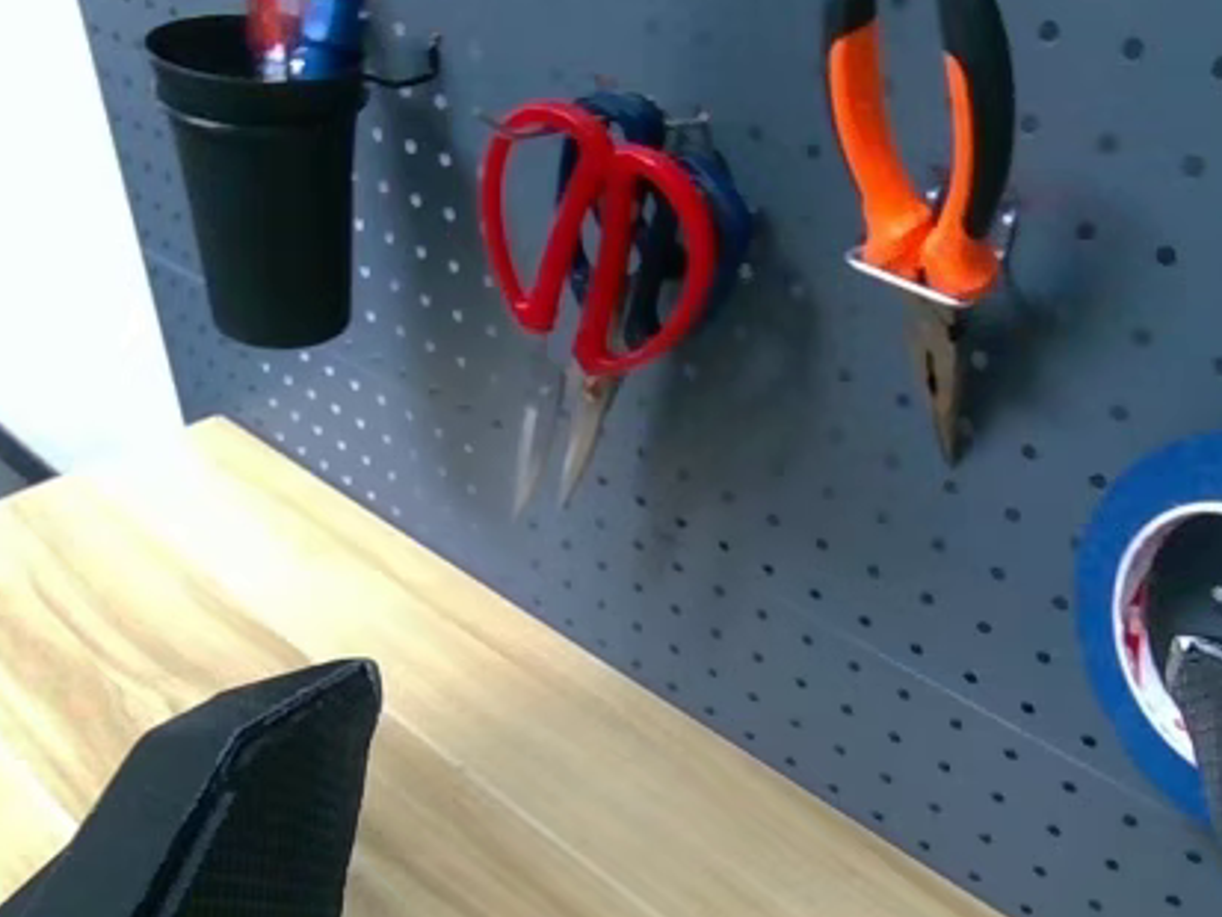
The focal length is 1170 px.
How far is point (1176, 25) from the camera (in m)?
0.279
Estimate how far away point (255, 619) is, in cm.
62.1
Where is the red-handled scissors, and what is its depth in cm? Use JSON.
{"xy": [613, 173], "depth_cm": 36.9}
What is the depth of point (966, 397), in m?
0.362
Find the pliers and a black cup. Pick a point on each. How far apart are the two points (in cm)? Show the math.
Pliers: at (930, 246), depth ≈ 31.3 cm
Black cup: at (264, 146), depth ≈ 43.9 cm
Offset in the image plane ≈ 23.6 cm
Depth offset = 43.9 − 31.3 = 12.6 cm
Total distance = √(offset in the image plane² + depth offset²) = √(23.6² + 12.6²) = 26.8 cm
